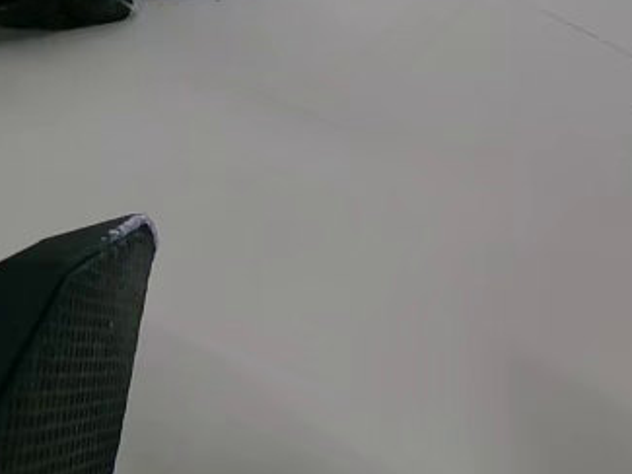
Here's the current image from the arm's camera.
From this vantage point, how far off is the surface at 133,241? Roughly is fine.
9 centimeters
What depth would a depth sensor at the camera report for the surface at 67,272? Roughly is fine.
7 centimeters
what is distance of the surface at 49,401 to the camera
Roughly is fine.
7 centimeters
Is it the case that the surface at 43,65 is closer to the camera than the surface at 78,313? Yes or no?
no
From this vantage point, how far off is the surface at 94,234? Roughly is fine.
9 centimeters
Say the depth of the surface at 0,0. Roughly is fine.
19 centimeters
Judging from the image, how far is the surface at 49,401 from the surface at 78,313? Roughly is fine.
1 centimeter
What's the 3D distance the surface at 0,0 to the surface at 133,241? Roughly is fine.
13 centimeters
